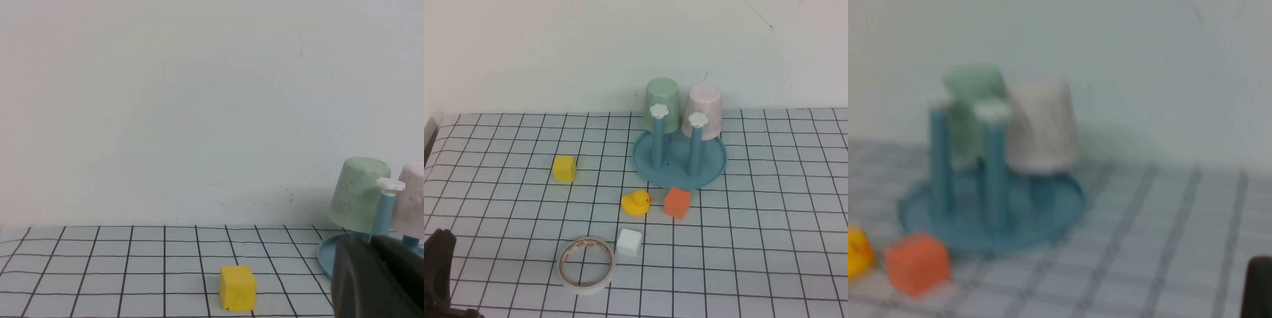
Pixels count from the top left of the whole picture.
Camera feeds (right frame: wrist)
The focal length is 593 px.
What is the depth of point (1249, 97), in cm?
54.7
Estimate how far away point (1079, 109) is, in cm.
59.3
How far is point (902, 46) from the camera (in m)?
0.623
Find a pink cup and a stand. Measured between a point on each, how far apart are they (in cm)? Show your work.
Pink cup: at (1044, 128), depth ≈ 47.0 cm
Stand: at (1063, 203), depth ≈ 52.5 cm
Gap in the image plane ≈ 6.8 cm
Depth gap = 52.5 - 47.0 = 5.5 cm
Total distance = √(gap in the image plane² + depth gap²) = √(6.8² + 5.5²) = 8.7 cm
